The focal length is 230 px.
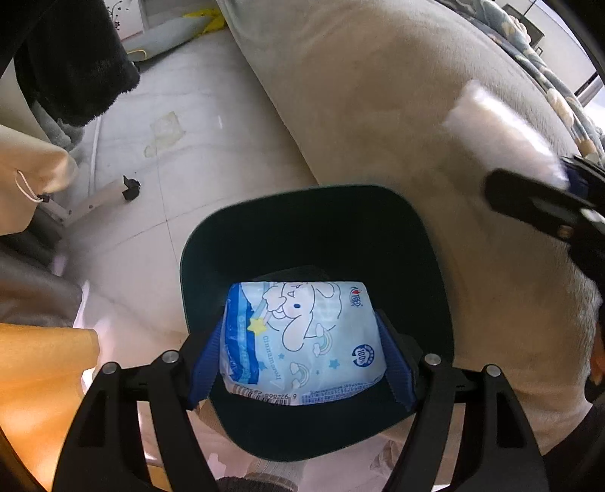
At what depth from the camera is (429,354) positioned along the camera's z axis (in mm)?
73

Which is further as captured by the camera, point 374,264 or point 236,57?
point 236,57

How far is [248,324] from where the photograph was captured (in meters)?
0.103

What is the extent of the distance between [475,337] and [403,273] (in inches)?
4.62

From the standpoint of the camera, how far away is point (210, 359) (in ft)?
0.270

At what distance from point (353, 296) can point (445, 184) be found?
14.4 cm

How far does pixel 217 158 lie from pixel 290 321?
507mm

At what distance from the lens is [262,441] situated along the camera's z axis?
0.143m

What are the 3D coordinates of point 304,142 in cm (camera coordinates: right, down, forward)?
(0.8, -20.3, 40.2)

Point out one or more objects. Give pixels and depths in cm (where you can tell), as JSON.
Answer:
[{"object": "dark bin", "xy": [314, 234]}, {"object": "pale tiled floor", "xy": [182, 159], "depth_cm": 48.7}, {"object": "bubble wrap", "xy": [499, 128]}, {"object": "light blue tissue packet", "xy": [303, 340], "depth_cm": 10.0}]

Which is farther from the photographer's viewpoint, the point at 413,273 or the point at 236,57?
the point at 236,57

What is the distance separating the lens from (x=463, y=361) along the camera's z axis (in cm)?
19.1

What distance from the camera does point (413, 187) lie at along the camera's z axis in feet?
0.684

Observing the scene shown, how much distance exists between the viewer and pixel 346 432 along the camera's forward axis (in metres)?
0.158

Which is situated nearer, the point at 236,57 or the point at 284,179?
the point at 284,179

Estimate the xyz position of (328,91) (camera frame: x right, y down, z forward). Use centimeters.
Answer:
(4.0, -22.7, 27.4)

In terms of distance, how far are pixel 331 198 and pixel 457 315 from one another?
0.589ft

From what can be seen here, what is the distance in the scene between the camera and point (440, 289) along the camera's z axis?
0.665 feet
